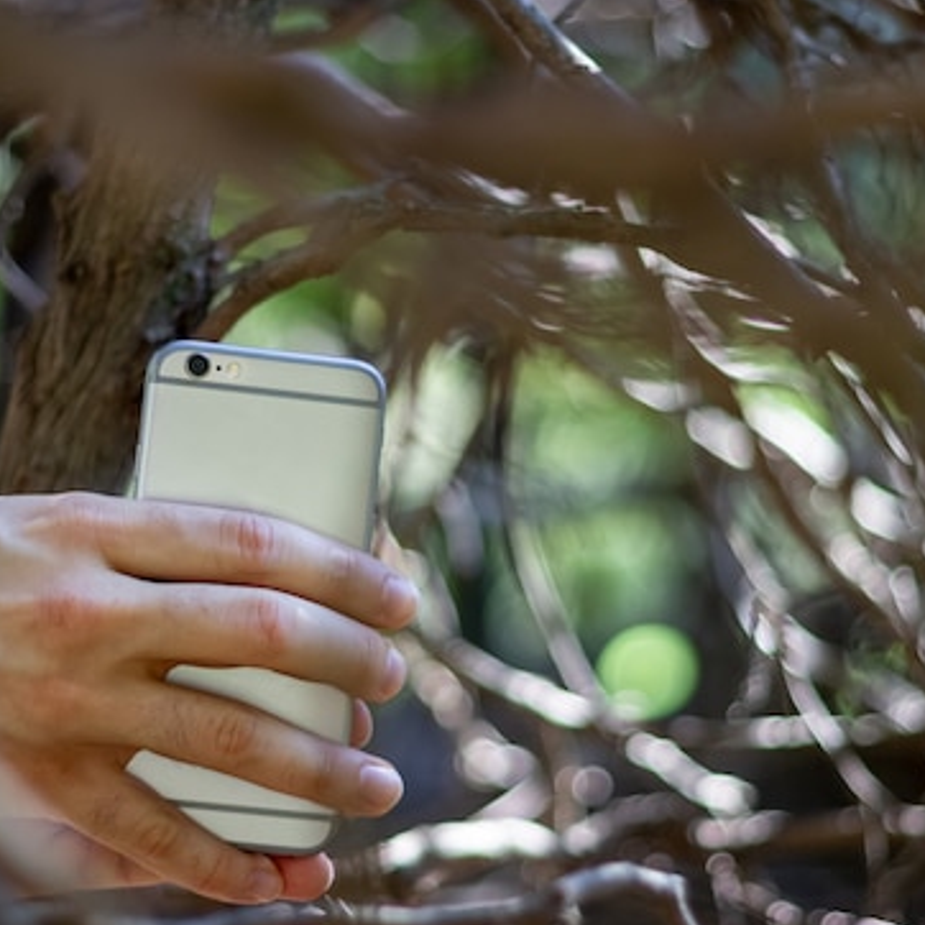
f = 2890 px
camera depth of the spot at (387,609) ... 75.2 centimetres
distance camera to the white smartphone at pixel (282,476) ... 79.6 centimetres
the spot at (182,75) depth ... 47.7 centimetres
Euclidean distance the white smartphone at pixel (282,476) to the spot at (139,783) ... 9.6 centimetres
viewer distance to the spot at (139,783) ... 76.1 centimetres
the spot at (290,762) distance to camera ... 74.8 centimetres
